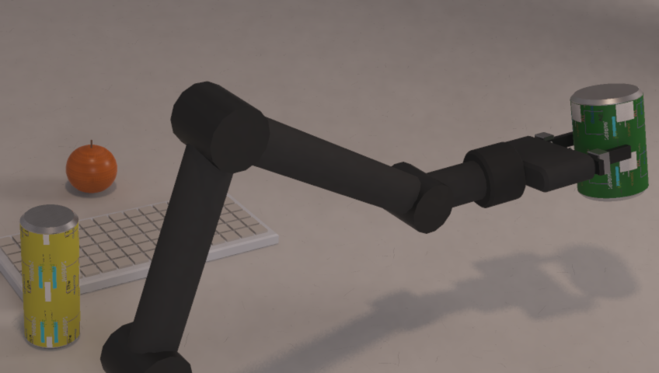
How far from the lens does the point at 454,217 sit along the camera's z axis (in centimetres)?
136.4

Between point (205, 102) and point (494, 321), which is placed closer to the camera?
point (205, 102)

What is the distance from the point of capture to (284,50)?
1.863m

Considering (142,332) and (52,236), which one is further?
(52,236)

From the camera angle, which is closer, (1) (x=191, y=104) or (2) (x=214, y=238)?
(1) (x=191, y=104)

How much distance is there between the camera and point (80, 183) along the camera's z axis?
1.309 metres

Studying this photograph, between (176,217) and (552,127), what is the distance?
38.13 inches

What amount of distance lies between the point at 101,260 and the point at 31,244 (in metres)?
0.179

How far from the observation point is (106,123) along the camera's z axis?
152.5cm

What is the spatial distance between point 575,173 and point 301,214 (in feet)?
1.289

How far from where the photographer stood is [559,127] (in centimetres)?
166.2

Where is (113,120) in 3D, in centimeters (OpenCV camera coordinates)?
(-30.6, -9.3, 153.7)

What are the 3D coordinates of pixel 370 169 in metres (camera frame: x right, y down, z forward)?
(0.036, -0.015, 0.958)

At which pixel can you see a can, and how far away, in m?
(50,276), 1.004 m

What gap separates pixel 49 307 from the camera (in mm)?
1019

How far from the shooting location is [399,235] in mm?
1311

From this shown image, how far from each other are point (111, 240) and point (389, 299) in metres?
0.317

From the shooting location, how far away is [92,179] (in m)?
1.306
